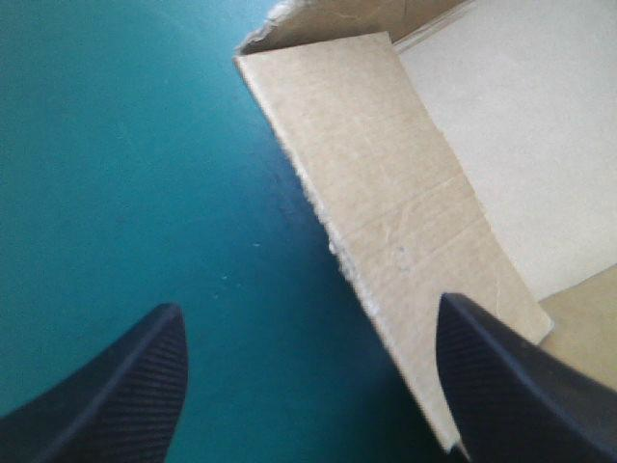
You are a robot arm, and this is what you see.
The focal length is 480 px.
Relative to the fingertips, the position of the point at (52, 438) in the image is lower.
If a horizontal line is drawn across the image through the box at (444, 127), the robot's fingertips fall below it.
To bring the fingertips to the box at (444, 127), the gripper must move 82mm right, 17mm up and 177mm forward.
